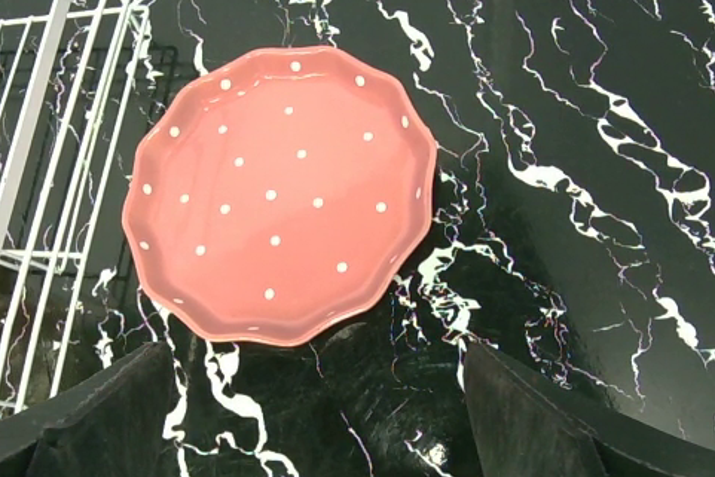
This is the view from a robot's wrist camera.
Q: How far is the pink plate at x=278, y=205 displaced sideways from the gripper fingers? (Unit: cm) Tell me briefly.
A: Maybe 2.5 centimetres to the left.
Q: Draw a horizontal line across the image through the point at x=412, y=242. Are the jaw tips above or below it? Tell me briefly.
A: In the image, the jaw tips are below the point at x=412, y=242.
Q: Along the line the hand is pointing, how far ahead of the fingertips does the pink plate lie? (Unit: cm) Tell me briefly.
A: 18.9 centimetres or so.
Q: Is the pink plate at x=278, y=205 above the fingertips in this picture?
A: Yes.
